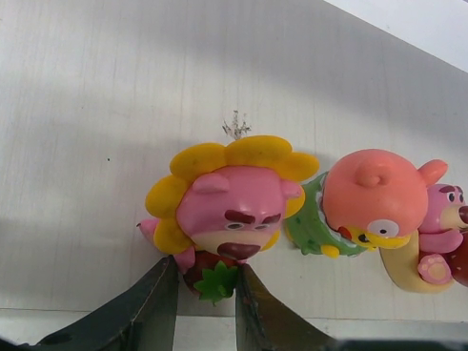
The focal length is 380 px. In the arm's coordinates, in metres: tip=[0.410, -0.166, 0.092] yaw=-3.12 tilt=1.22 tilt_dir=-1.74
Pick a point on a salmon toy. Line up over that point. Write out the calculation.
Salmon toy: pixel (367, 204)
Spot straight below the gripper: (205, 270)
Gap right in the picture ≈ 0.043 m
Gap up in the picture ≈ 0.021 m
Picture right, in the arm's axes = (cos(yaw), sin(yaw)) = (cos(-3.12), sin(-3.12)) = (-1.000, -0.022)
Picture up, in the arm's axes = (-sin(yaw), cos(yaw)) = (0.022, -1.000)
Move = gap right · picture right + gap up · picture up = 0.043 · (-1.000, -0.022) + 0.021 · (0.022, -1.000) = (-0.043, -0.022) m
New position = tip + move = (0.410, -0.166) + (-0.043, -0.022) = (0.367, -0.188) m
Distance to move = √((-0.043)² + (-0.022)²) = 0.048 m
Lined up already (within 0.02 m)? 0.048 ≥ 0.02, so no
